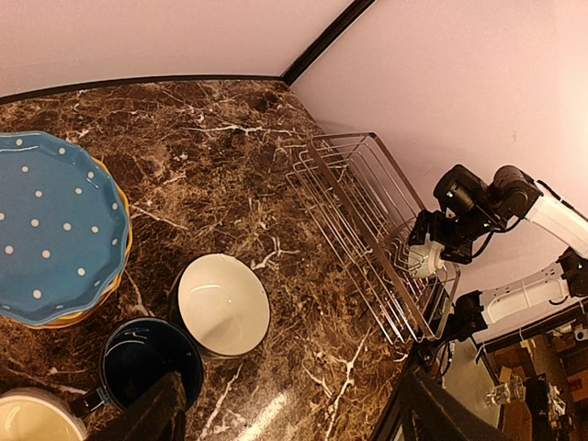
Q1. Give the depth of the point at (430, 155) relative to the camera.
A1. roughly 73.6 centimetres

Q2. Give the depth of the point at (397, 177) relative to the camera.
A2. roughly 81.1 centimetres

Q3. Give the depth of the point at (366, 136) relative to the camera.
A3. roughly 80.8 centimetres

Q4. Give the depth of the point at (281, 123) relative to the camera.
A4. roughly 68.5 centimetres

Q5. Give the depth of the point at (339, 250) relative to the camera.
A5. roughly 59.1 centimetres

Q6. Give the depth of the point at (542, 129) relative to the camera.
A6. roughly 54.7 centimetres

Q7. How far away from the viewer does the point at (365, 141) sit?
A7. roughly 82.6 centimetres

